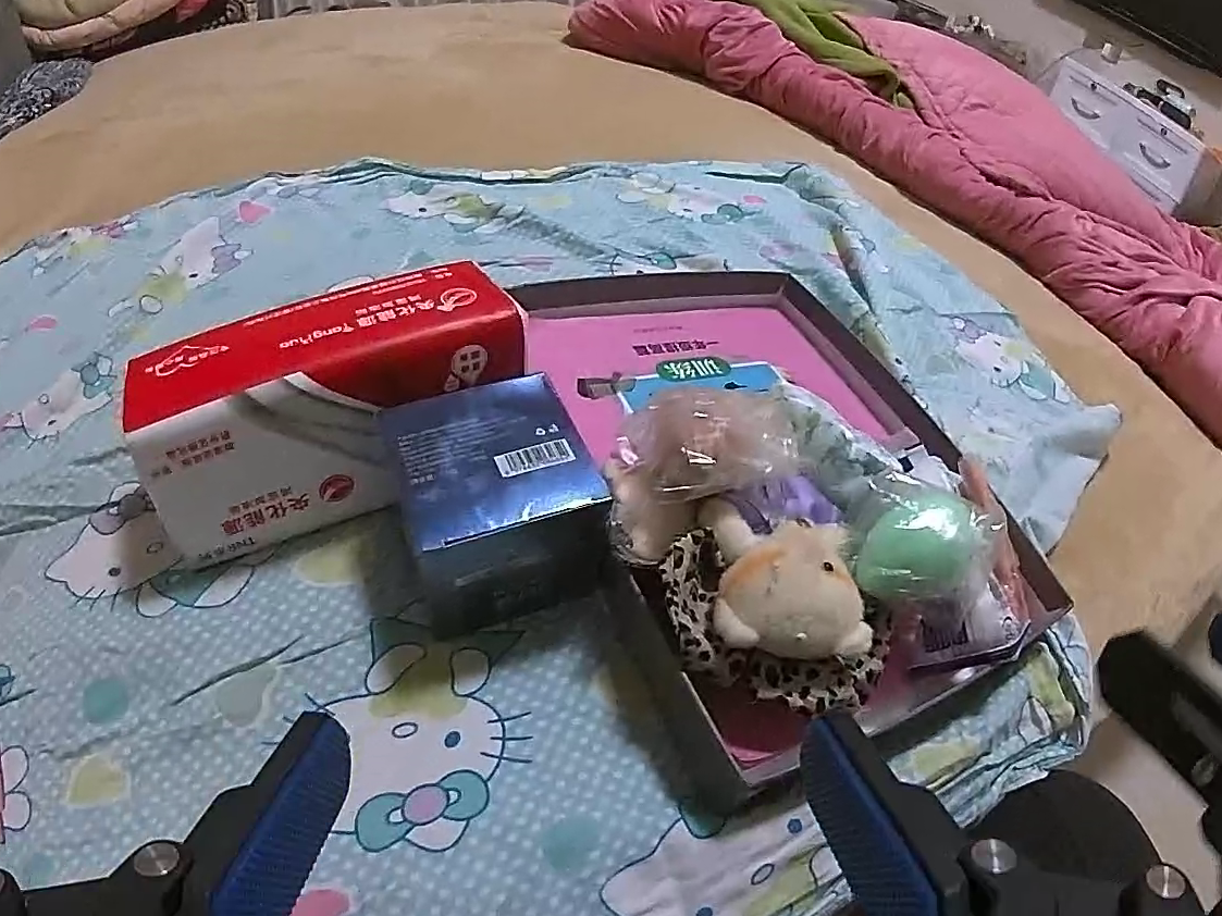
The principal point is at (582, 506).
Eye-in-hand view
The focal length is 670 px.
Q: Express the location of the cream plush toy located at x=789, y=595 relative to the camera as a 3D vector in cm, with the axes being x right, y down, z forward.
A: 7.1, 1.9, 22.0
